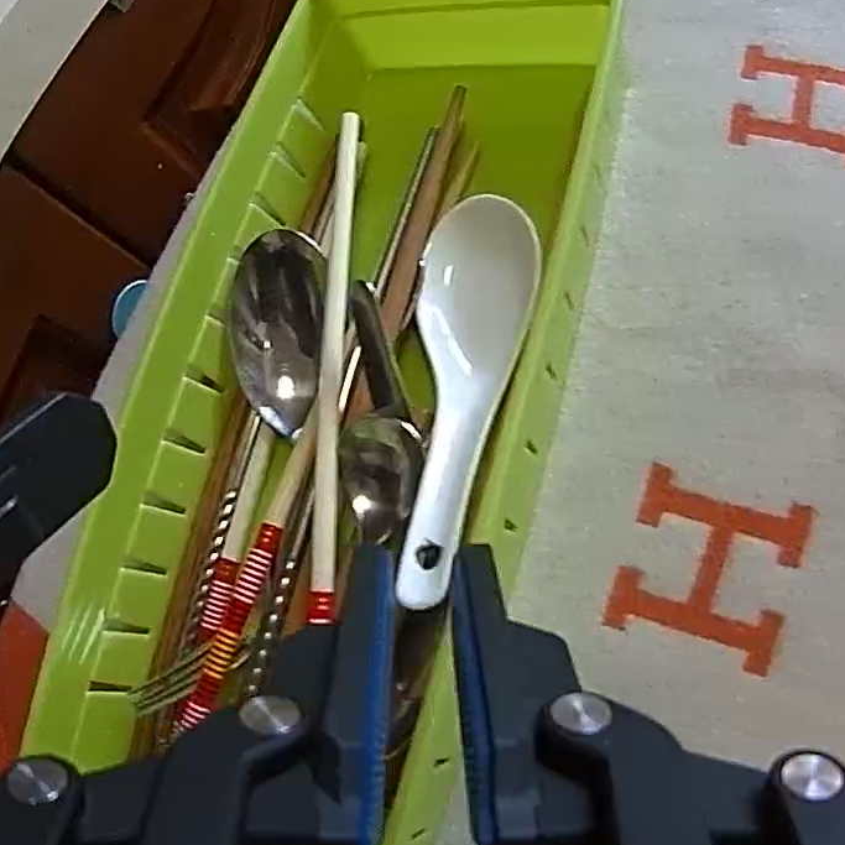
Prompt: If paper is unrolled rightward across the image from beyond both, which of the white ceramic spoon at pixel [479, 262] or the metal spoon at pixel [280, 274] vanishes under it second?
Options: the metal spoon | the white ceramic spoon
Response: the white ceramic spoon

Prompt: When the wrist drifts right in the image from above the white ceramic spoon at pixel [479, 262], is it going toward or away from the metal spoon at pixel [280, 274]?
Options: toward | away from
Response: away from

